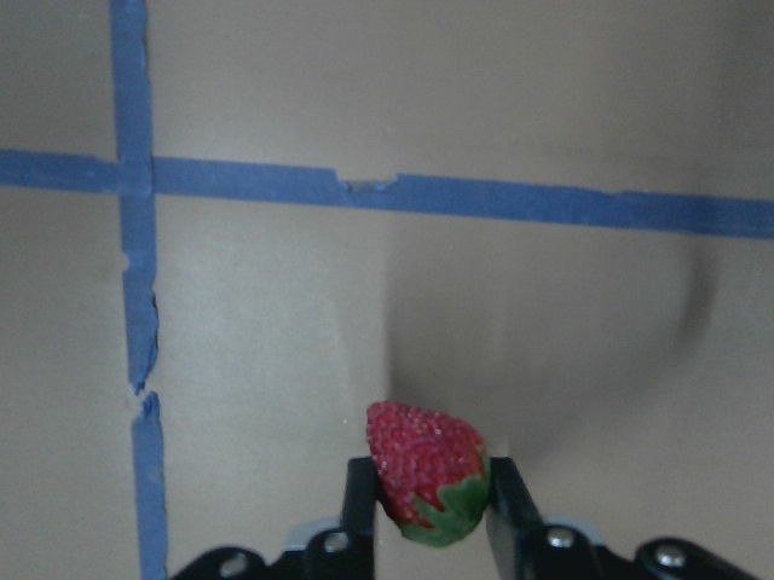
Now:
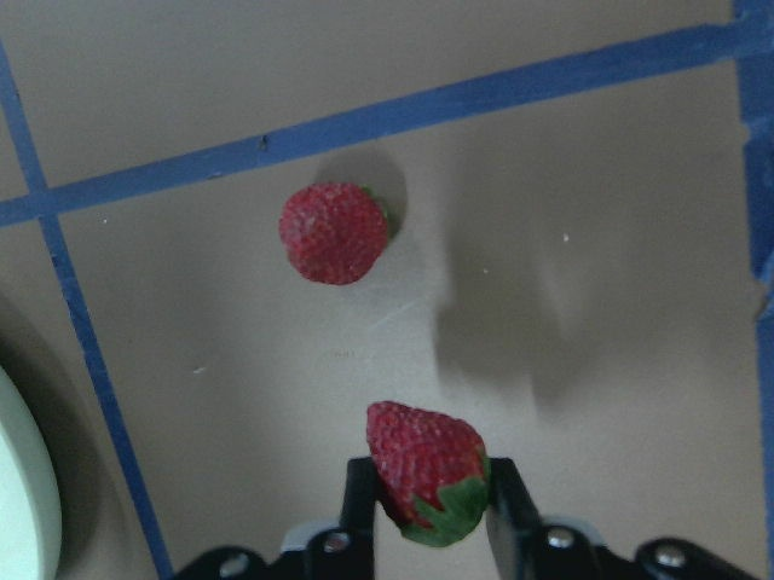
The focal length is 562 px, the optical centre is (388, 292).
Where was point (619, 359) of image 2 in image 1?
[20, 434]
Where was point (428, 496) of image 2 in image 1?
moved
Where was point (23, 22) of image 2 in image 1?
out of view
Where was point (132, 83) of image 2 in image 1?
out of view
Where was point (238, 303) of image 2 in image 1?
out of view
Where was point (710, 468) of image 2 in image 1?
[94, 540]
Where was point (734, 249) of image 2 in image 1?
[113, 357]
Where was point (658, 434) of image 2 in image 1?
[52, 505]
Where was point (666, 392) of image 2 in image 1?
[59, 469]
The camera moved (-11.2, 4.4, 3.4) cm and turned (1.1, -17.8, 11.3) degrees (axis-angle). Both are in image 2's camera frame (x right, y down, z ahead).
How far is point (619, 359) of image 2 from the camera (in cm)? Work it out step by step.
Match in image 1: (20, 434)
Lens distortion: small
With the camera's turn undone = (20, 434) rotated by (-1.1, 17.8, -11.3) degrees = (261, 472)
Disparity in x = 261 − 619 = -358 px
Pixels from centre = 261 − 388 = -127 px
Depth = (focal length × move right − pixels from centre × move ahead) ÷ disparity = (562 × (-11.2) − (-127) × 3.4) ÷ (-358) = (-6294.4 − (-431.8)) ÷ (-358) = -5862.6 ÷ (-358) = 16.4 cm
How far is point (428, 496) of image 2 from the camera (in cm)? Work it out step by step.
Match in image 1: it moved, so can't triangulate
Depth by eye ≈ 13.9 cm
